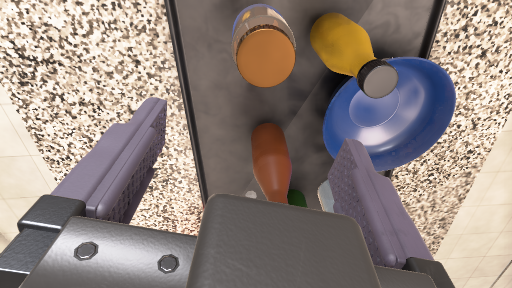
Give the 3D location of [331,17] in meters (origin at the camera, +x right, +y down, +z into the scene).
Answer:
(0.087, -0.145, 0.330)

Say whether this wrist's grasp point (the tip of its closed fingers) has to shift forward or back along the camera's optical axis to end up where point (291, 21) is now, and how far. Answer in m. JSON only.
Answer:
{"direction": "forward", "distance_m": 0.203}

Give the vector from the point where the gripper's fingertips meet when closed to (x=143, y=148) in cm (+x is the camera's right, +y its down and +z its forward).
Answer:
(-4.3, 0.4, -4.6)

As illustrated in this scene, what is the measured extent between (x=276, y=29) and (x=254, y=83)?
2.15 inches

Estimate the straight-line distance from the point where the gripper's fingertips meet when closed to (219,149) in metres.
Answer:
0.31

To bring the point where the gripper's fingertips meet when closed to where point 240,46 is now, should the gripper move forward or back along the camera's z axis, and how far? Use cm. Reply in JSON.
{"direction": "forward", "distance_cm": 10.9}

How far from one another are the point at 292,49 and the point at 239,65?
0.05 m

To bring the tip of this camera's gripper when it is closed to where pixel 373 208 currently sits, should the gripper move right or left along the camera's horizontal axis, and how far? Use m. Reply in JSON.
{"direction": "right", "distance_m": 0.047}

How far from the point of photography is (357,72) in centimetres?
25.1

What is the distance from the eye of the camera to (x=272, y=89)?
41.2cm

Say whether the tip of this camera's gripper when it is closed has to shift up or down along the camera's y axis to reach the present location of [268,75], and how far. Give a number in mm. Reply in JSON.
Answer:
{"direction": "up", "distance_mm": 66}

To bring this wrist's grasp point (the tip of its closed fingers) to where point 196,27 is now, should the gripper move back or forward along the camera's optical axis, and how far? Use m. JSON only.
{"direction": "forward", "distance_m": 0.202}

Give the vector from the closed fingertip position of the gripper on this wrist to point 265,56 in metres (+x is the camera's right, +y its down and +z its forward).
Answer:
(0.010, -0.082, 0.116)

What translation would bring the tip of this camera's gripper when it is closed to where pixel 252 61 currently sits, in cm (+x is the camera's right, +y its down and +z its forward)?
(-0.2, -7.7, 11.8)

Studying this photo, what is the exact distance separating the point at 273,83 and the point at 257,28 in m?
0.05

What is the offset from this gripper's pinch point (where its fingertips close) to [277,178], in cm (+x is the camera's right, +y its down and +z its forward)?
(2.7, 4.3, 18.4)

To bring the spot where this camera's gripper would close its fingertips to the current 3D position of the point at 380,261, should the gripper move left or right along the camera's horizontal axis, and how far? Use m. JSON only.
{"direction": "right", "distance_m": 0.046}

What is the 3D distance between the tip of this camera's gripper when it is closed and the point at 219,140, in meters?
0.30

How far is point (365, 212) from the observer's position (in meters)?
0.11

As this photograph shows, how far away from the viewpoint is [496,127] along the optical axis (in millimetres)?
482
